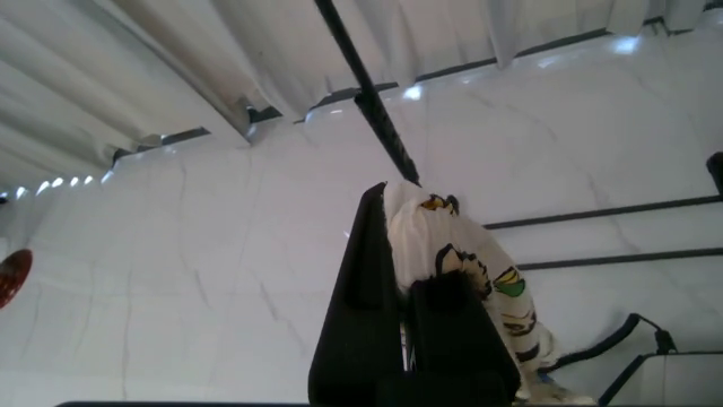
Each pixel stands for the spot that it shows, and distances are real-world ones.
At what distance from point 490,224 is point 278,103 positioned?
1.06m

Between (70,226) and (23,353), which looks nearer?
(23,353)

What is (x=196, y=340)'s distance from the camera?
56.53 inches

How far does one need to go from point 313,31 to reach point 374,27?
9.61 inches

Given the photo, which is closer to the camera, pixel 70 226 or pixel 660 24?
pixel 660 24

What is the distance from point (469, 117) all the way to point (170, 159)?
164.3 centimetres

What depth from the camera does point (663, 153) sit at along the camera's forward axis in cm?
106.5

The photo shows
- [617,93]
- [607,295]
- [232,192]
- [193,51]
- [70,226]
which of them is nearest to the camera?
[607,295]

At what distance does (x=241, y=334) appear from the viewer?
1.37 metres

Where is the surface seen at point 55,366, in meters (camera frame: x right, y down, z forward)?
(-1.411, 0.751, 1.684)

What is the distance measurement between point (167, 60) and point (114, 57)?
0.614 ft

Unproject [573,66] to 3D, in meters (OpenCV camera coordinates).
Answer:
(0.773, -0.503, 1.317)

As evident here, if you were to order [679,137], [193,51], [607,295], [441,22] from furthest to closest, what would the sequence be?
1. [193,51]
2. [441,22]
3. [679,137]
4. [607,295]

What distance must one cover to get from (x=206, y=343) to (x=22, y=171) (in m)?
1.96

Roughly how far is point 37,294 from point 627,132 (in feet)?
9.37

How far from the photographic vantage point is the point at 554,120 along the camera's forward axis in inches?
49.35

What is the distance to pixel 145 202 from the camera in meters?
1.99

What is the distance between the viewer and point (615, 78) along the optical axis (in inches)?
48.38

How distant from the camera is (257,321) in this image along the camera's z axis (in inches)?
53.65

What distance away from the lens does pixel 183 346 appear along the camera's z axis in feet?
4.74

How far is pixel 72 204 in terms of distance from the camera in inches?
90.08

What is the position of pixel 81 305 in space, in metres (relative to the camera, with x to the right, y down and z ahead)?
(-1.389, 0.503, 1.813)

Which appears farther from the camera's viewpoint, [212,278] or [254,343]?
[212,278]
